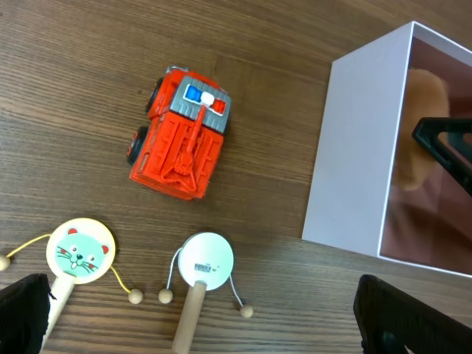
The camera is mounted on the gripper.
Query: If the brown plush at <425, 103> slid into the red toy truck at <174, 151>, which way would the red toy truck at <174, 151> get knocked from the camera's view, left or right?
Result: Left
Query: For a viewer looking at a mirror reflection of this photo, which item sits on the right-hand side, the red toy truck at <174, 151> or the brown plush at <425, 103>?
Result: The red toy truck
